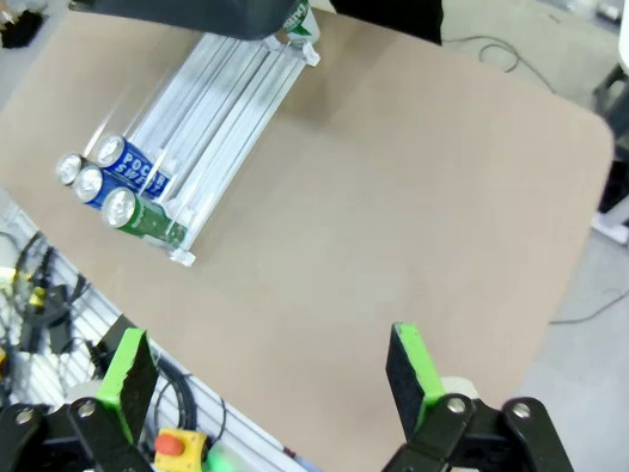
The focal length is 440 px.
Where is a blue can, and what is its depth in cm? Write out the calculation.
Location: (95, 182)
Edge pixels: (88, 204), (106, 171)
Size in pixels = sqrt((106 - 88)**2 + (204 - 171)**2) = 38 px
Actual size ~ 4.9 cm
Distance from the camera = focal length * actual size / size in pixels = 440 * 4.9 / 38 = 56.7 cm
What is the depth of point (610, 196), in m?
1.161
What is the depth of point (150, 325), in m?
0.613
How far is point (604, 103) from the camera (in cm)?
126.7
